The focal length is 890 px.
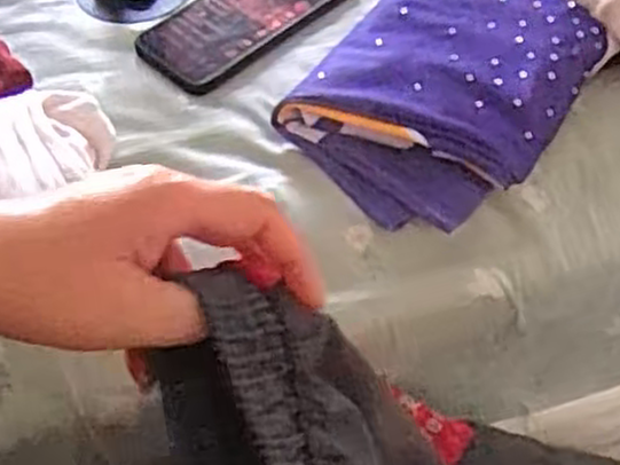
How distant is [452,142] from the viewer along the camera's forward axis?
0.547m

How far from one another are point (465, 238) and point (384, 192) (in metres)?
0.054

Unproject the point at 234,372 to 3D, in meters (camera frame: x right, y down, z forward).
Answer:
(-0.026, 0.047, 0.307)

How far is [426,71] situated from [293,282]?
27.2 centimetres

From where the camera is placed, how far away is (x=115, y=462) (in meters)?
0.496

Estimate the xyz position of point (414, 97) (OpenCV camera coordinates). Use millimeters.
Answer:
(64, -84, 555)

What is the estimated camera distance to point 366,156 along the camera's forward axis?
21.87 inches

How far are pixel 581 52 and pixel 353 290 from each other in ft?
0.721

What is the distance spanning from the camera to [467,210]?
543mm

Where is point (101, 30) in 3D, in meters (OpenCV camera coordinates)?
(-0.158, -0.154, 0.654)

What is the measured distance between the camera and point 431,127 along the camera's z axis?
1.801 ft

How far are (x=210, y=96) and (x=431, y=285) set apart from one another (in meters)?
0.198

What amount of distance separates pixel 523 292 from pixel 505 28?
0.589 feet

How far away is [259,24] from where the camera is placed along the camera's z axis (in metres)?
0.639

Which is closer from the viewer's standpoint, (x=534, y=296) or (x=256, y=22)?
(x=534, y=296)

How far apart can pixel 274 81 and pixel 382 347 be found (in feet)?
0.658

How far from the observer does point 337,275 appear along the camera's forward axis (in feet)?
1.742

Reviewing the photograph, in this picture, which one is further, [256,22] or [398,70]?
[256,22]

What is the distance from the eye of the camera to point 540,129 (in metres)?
0.551

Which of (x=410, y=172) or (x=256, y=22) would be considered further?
(x=256, y=22)

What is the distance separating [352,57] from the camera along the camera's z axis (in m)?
0.585
